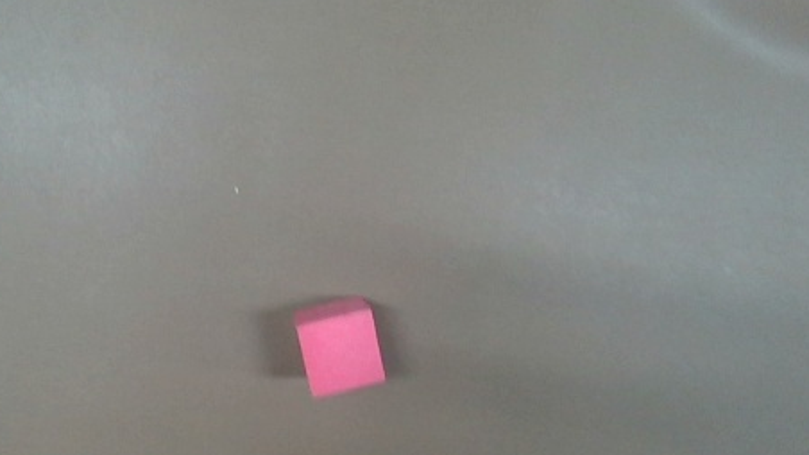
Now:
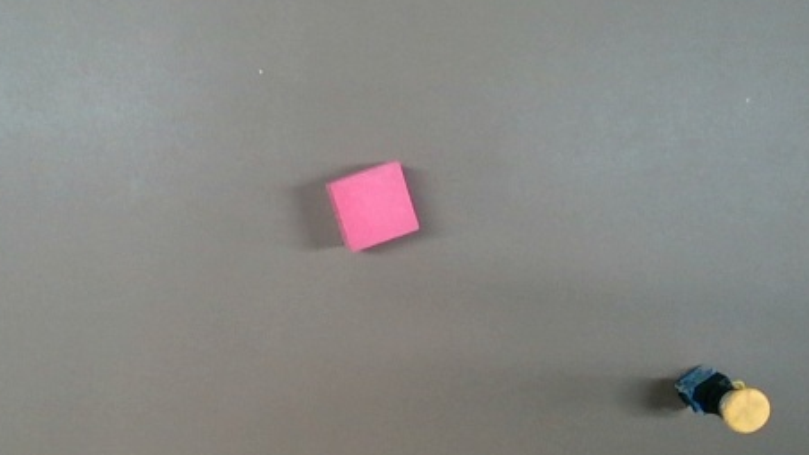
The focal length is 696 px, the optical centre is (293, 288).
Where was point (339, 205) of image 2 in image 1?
[304, 347]
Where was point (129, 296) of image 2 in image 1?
[75, 407]
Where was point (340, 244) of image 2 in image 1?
[302, 375]
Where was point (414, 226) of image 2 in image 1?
[379, 377]
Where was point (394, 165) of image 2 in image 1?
[365, 310]
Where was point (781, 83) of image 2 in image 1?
[760, 255]
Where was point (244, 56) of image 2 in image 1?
[220, 173]
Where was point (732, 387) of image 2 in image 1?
out of view
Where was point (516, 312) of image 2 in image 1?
out of view
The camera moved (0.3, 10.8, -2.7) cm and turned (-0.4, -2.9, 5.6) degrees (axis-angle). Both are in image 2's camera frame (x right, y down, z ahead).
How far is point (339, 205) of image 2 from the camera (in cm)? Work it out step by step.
Match in image 1: (304, 347)
Lens distortion: small
Corrected for the turn = (304, 347) rotated by (0.4, 2.9, -5.6) degrees = (345, 339)
Shift in y = 339 - 205 = 134 px
Pixels from centre = 339 - 288 = 51 px
Depth = (focal length * move down - pixels from centre * move ahead) / shift = (696 * 10.8 - 51 * (-2.7)) / 134 = (7516.8 - (-137.7)) / 134 = 7654.5 / 134 = 57.1 cm
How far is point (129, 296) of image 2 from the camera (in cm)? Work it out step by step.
Match in image 1: (75, 407)
Lens distortion: small
Corrected for the turn = (75, 407) rotated by (0.4, 2.9, -5.6) degrees = (125, 419)
Shift in y = 419 - 296 = 123 px
Pixels from centre = 419 - 288 = 131 px
Depth = (focal length * move down - pixels from centre * move ahead) / shift = (696 * 10.8 - 131 * (-2.7)) / 123 = (7516.8 - (-353.7)) / 123 = 7870.5 / 123 = 64.0 cm
